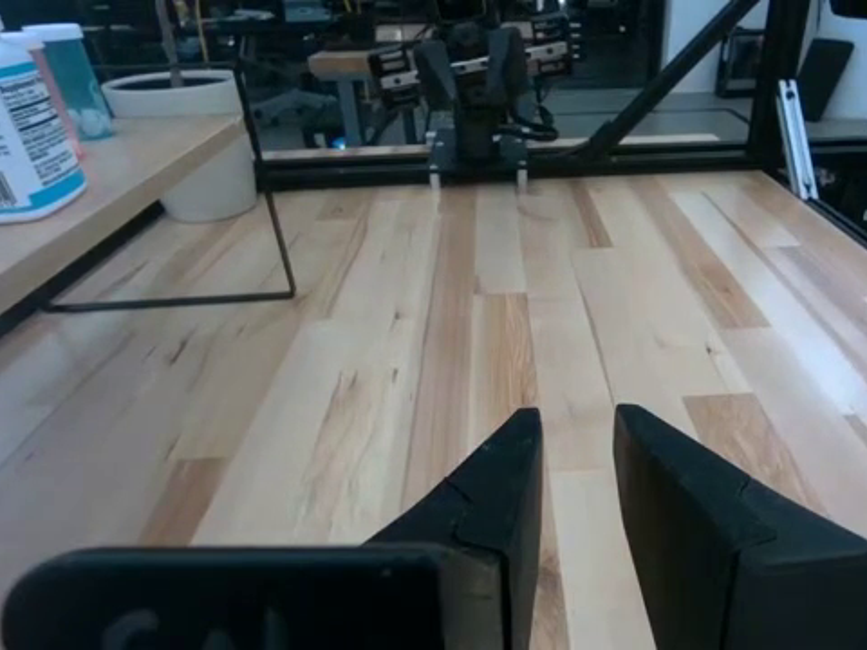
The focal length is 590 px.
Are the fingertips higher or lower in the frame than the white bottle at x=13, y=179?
Lower
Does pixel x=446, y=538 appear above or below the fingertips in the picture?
Below
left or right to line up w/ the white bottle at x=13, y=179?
Left
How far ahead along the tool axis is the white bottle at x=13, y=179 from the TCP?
~141mm
